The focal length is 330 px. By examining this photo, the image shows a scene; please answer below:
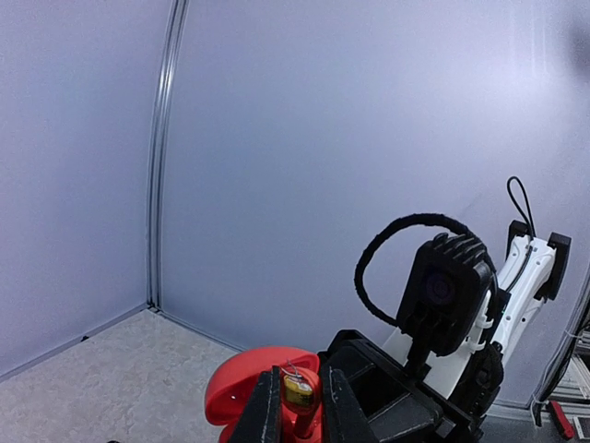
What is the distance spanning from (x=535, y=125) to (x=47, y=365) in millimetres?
1059

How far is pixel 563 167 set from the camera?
0.457 meters

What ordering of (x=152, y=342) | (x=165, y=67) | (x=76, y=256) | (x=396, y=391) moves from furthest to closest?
1. (x=165, y=67)
2. (x=152, y=342)
3. (x=76, y=256)
4. (x=396, y=391)

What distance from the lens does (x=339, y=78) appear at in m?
0.588

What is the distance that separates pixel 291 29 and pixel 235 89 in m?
0.180

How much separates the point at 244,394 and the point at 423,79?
0.593 m

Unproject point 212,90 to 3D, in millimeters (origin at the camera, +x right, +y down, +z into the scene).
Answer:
(-192, -300, 691)

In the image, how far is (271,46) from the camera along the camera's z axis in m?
0.624

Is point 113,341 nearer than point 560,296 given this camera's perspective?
No

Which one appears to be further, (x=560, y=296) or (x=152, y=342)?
(x=152, y=342)

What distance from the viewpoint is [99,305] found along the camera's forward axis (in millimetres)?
679

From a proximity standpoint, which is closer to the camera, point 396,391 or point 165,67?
point 396,391

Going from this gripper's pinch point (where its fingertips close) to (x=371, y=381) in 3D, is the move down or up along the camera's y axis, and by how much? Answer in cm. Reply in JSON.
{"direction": "down", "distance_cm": 3.4}

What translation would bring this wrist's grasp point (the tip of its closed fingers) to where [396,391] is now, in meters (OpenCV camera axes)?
(0.050, 0.035, 0.050)

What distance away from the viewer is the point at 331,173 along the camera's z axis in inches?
24.63

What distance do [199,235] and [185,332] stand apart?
0.239 m

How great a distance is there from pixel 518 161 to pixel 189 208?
0.722 m

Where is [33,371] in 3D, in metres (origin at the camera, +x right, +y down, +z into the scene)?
(-0.524, 0.298, 0.452)

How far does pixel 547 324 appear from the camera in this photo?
505 mm

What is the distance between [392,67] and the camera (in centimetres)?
54.8

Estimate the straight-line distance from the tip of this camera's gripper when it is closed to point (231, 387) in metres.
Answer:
0.025

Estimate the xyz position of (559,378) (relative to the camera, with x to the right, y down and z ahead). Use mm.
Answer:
(560, 334, 475)

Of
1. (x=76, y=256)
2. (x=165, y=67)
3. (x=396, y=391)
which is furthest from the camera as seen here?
(x=165, y=67)

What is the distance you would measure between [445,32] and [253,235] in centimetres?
57.8

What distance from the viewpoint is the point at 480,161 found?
519mm

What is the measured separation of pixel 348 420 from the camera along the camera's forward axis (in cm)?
6.4

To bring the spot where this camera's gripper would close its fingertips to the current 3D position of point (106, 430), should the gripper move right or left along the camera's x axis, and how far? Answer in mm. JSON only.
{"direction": "left", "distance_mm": 313}
